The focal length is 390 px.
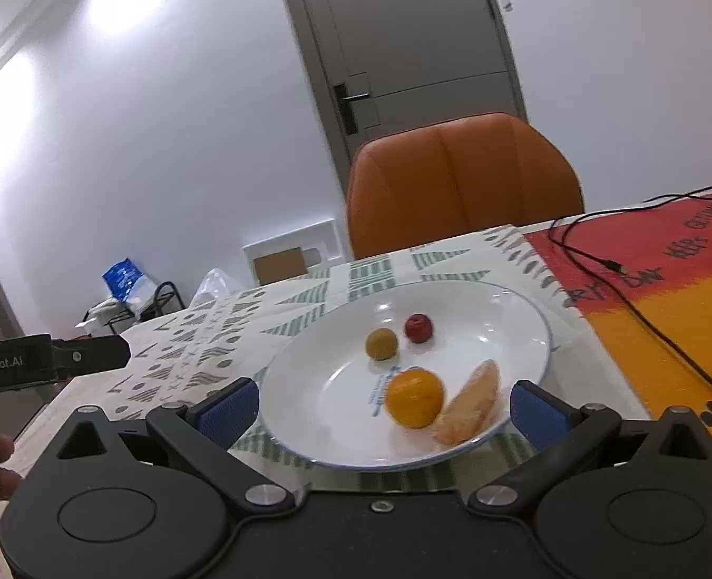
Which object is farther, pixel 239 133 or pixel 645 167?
pixel 239 133

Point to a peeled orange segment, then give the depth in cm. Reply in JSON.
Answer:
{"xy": [469, 403], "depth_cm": 21.2}

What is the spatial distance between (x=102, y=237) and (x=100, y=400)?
1908 millimetres

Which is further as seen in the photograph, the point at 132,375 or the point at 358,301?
the point at 132,375

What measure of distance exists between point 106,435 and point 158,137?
200.8 cm

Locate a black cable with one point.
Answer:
(649, 319)

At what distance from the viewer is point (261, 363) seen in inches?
14.90

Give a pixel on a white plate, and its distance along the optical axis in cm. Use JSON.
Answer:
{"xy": [502, 309], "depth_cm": 29.3}

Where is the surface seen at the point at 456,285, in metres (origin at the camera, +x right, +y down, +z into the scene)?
(0.087, -0.003, 0.336)

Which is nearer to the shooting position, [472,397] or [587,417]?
[587,417]

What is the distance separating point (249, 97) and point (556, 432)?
1.832 m

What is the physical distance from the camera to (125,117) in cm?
162.5

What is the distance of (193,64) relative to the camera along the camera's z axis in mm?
1524

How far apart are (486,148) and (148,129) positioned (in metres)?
1.668

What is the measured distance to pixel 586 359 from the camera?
23.0 centimetres

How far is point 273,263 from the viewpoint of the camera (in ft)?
6.052

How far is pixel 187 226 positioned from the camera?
1.847m

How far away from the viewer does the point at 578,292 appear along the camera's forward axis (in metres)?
0.337

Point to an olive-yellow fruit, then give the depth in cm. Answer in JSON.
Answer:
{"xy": [381, 345], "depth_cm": 32.0}

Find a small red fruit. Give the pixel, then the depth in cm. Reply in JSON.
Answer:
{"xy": [419, 327], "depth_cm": 32.4}

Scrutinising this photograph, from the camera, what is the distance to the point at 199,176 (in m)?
1.746

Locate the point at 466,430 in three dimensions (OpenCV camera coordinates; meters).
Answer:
(0.060, 0.079, 0.204)
